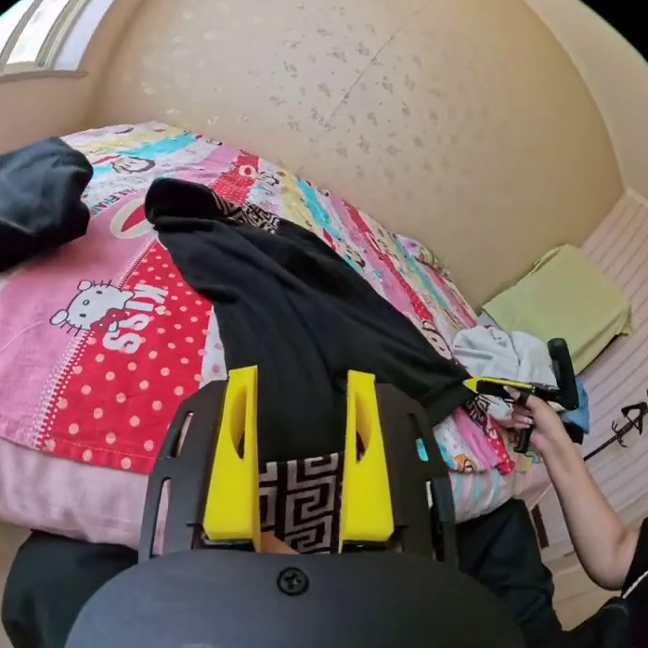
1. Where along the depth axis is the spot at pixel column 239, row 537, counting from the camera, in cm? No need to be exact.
Approximately 5 cm
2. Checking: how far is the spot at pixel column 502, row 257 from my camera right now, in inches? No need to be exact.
Approximately 71 in
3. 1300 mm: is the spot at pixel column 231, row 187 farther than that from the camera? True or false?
False
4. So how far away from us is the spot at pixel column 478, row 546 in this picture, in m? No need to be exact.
Approximately 0.36 m
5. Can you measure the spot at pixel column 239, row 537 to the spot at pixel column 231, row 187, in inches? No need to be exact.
Approximately 31 in
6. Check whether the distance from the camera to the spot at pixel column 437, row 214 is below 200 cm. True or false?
True
